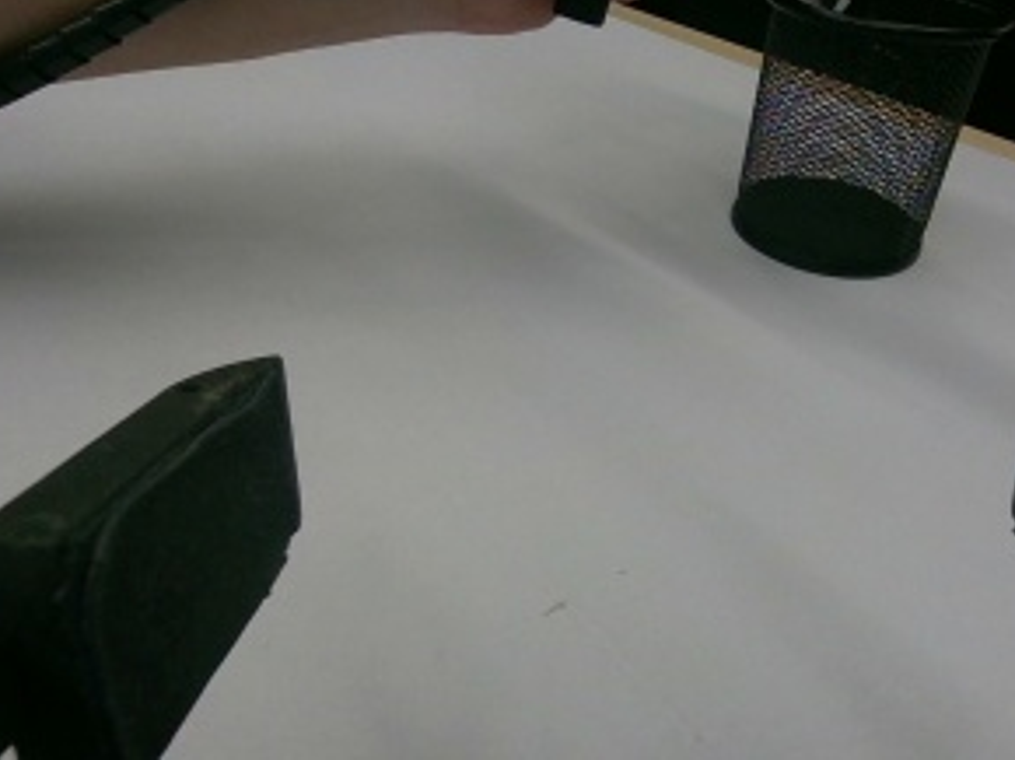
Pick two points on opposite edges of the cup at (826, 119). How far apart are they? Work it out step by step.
Actual span ~ 7.5 cm
Edges: (753, 107), (953, 140)
Apparent span = sqrt((953 - 753)**2 + (140 - 107)**2) = 203 px
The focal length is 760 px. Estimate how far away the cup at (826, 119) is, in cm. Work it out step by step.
Distance = focal length * actual span / apparent span = 760 * 7.5 / 203 = 28.1 cm
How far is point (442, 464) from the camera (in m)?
0.21
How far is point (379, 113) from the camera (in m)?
0.41
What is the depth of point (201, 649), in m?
0.07
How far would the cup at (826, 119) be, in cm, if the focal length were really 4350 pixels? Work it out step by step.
Distance = focal length * actual span / apparent span = 4350 * 7.5 / 203 = 160.7 cm
